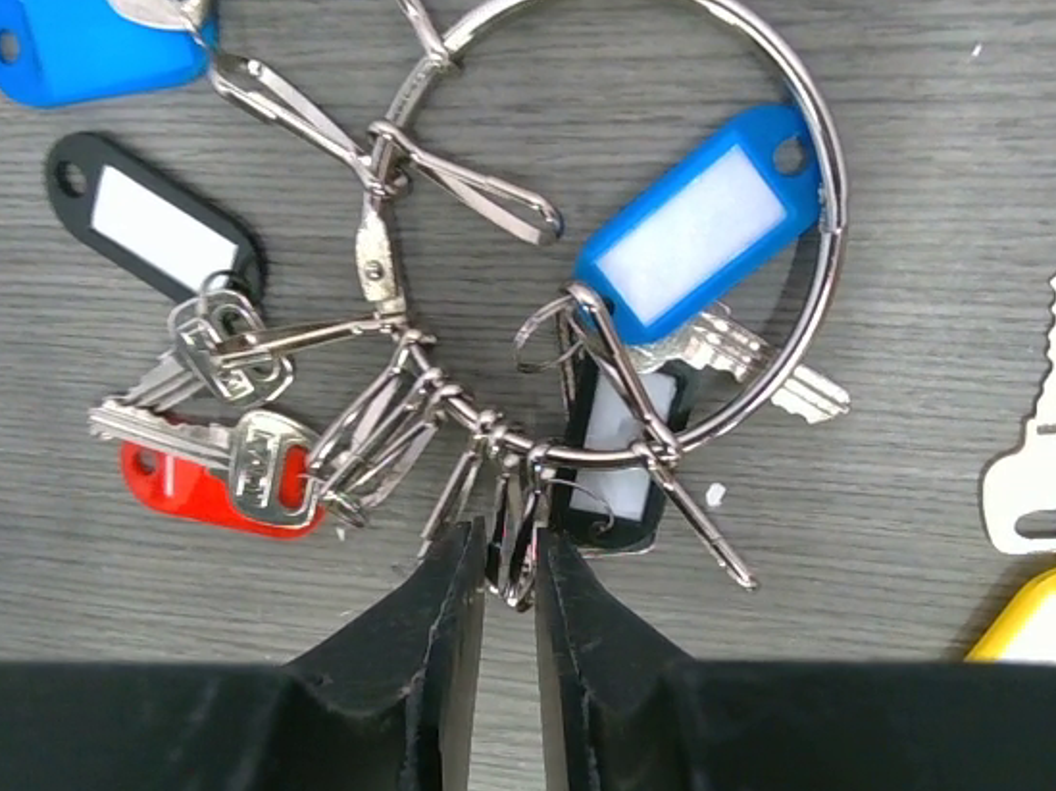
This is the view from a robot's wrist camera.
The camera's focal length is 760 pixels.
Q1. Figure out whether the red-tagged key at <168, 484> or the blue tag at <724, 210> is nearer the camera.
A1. The blue tag

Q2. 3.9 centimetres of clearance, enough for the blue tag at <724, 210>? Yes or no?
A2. Yes

